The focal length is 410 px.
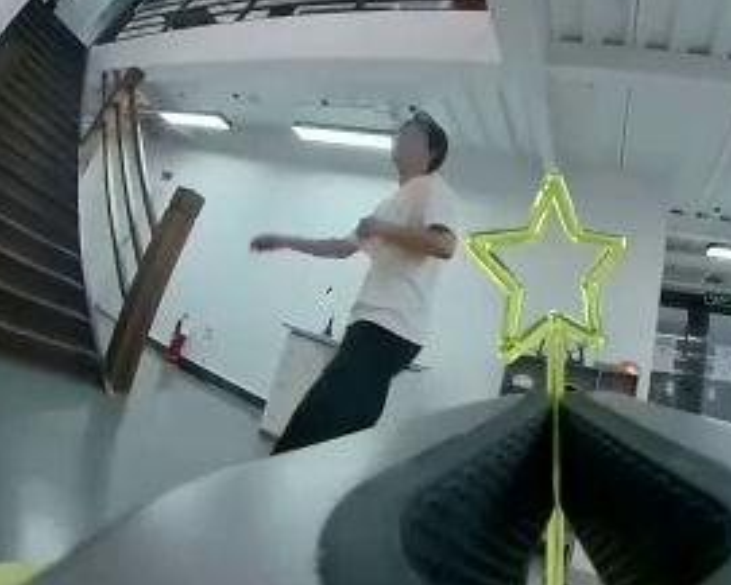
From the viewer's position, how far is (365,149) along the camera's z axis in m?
3.776

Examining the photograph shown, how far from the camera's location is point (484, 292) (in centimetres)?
287.7

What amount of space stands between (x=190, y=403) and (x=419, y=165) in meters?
2.374

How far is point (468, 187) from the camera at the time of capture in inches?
124.88

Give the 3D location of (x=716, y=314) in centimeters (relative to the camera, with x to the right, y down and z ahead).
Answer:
(378.7, 45.2, 345.2)

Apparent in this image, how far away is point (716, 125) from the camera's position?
5.548 feet

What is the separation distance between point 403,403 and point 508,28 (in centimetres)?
218.2

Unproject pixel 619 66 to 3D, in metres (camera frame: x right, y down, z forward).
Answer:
(1.183, -1.124, 1.523)

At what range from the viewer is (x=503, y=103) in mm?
2510

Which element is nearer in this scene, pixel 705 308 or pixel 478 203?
pixel 478 203

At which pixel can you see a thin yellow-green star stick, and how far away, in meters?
(546, 265), 2.699 meters

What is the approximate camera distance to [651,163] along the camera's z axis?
7.735ft

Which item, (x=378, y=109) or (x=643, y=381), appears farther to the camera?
(x=378, y=109)

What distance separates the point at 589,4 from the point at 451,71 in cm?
88.1

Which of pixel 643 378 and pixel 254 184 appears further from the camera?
pixel 254 184

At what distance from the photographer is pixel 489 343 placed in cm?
277.2

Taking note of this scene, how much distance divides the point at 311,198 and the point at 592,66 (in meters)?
2.785

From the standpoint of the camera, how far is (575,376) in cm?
235.8
